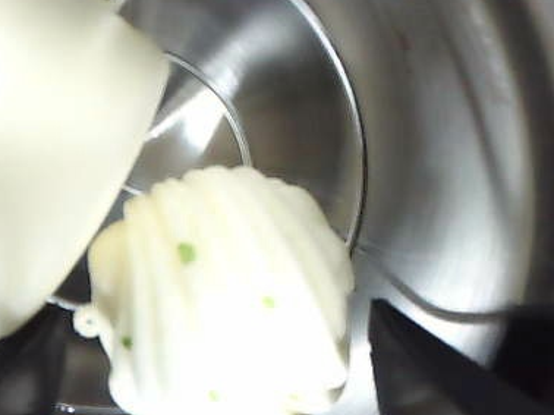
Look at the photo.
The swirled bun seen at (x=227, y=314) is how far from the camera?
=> The picture puts the swirled bun seen at (x=227, y=314) at a depth of 0.115m.
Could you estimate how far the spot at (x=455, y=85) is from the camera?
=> The spot at (x=455, y=85) lies at roughly 0.183m from the camera.
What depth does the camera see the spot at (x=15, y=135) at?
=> In this image, the depth of the spot at (x=15, y=135) is roughly 0.096m.
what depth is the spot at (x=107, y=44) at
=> The spot at (x=107, y=44) lies at roughly 0.105m from the camera.
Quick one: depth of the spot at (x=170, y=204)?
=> The distance between the lens and the spot at (x=170, y=204) is 0.121m.
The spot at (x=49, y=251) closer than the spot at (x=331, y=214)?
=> Yes.
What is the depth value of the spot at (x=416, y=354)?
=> From where the picture was taken, the spot at (x=416, y=354) is about 0.103m away.
